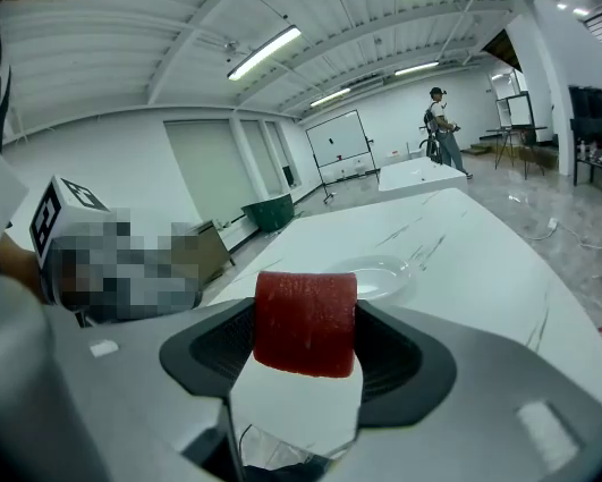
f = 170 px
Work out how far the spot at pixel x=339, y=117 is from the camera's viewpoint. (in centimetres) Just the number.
284.9
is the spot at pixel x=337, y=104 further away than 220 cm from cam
yes
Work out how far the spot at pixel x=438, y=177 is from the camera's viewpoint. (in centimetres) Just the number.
117.5
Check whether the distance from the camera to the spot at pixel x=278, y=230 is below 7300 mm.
yes
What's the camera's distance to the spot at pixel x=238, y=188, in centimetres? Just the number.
342.4
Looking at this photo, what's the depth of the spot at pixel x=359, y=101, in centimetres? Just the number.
400.7
